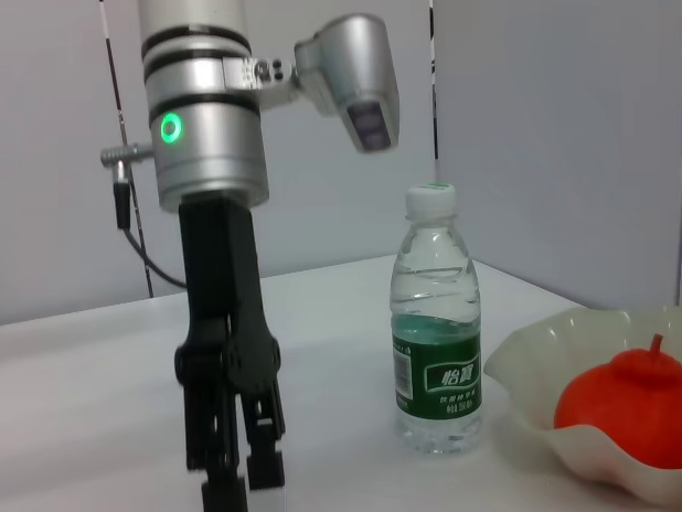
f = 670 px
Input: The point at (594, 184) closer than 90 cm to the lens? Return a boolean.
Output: True
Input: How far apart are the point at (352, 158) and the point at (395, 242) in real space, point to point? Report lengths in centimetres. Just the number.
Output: 13.9
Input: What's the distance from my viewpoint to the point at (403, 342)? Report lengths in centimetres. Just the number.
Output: 43.8
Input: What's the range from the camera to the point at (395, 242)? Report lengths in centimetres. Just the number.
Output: 95.5
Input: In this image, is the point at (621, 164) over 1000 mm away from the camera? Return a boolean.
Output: False
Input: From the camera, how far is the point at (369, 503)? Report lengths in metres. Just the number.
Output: 0.408
